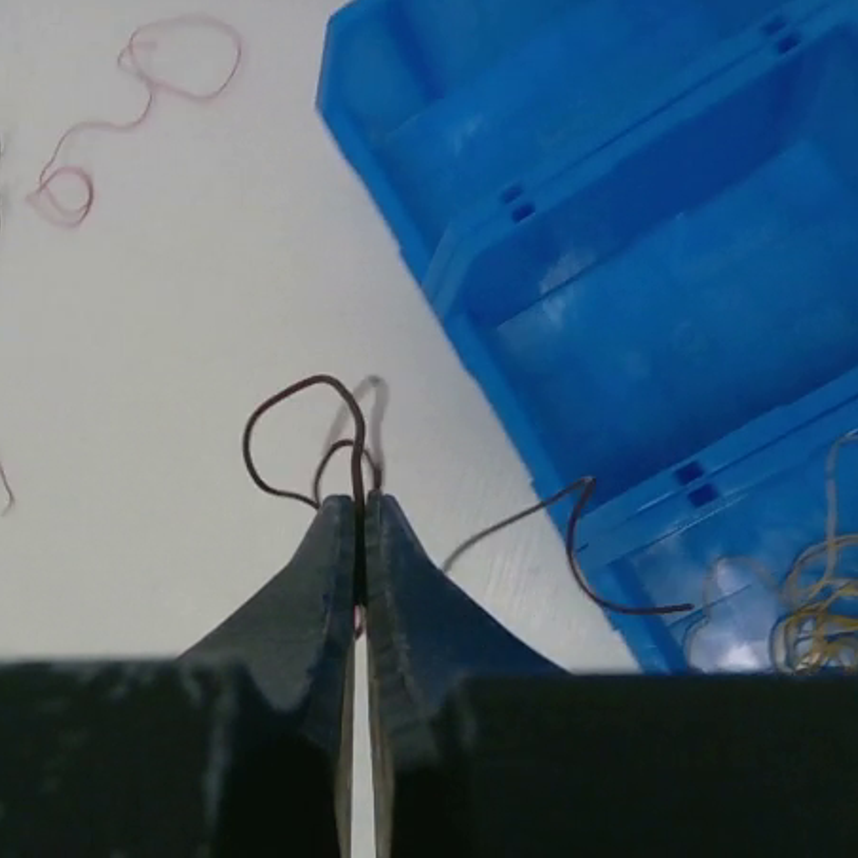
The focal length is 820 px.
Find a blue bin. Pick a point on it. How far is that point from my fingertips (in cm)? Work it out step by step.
Where the fingertips would meet: pixel (358, 497), depth ≈ 14.9 cm
Blue bin: pixel (807, 230), depth ≈ 45.2 cm
Forward = object depth - fingertip depth = 45.2 - 14.9 = 30.3 cm
Right of the fingertips ≈ 24.7 cm
Down from the fingertips ≈ -11.1 cm
Distance = sqrt(forward^2 + right^2 + down^2) = sqrt(30.3^2 + 24.7^2 + (-11.1)^2) = 40.6 cm
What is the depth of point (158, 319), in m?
0.59
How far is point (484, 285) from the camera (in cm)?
43.4
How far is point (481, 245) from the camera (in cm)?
39.7
